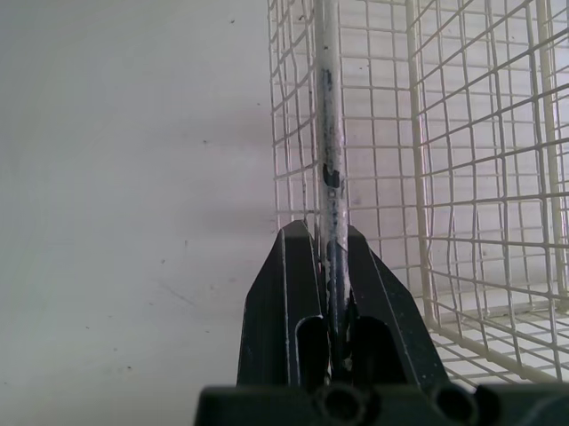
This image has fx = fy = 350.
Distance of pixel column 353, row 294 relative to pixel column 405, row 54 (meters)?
Around 0.166 meters, point to point.
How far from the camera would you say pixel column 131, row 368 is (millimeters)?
Roughly 146 millimeters.
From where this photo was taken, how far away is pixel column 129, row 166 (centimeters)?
Approximately 15.5 centimeters.
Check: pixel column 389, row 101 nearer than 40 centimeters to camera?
Yes
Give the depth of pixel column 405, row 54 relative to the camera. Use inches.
Pixel column 405, row 54 sits about 7.4 inches away.
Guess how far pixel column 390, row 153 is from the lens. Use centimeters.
Around 17.9 centimeters.
